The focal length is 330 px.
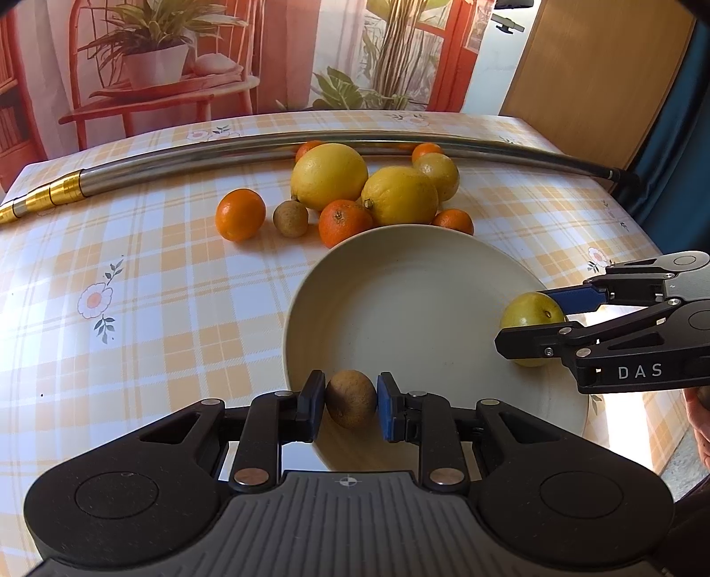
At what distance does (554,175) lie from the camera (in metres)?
0.404

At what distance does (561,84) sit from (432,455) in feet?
2.442

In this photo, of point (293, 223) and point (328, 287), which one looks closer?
point (328, 287)

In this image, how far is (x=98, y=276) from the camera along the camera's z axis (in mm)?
199

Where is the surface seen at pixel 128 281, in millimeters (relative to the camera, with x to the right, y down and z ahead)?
(-160, -14, 202)

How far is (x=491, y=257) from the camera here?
0.235 metres

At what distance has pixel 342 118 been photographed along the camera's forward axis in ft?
1.299

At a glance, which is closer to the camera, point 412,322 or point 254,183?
point 412,322

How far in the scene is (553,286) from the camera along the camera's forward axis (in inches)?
10.35

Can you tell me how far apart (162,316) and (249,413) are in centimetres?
14.1

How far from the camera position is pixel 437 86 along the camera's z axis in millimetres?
649

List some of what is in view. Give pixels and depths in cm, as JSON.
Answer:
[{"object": "smooth yellow-green fruit", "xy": [528, 318], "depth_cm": 18.1}, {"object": "bench", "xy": [147, 284], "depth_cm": 20.3}, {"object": "curved steel pole", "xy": [266, 149], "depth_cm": 28.5}, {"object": "plate", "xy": [413, 284], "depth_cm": 22.8}]

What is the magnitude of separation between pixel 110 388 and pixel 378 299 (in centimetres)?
18.1

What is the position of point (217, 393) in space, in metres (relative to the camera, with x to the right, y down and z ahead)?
(-0.073, 0.052, 0.171)

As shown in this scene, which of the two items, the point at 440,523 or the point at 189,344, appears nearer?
the point at 440,523

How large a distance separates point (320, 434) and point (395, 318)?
0.318 feet

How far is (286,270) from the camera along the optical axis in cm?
22.8

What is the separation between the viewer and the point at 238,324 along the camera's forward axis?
0.198 metres
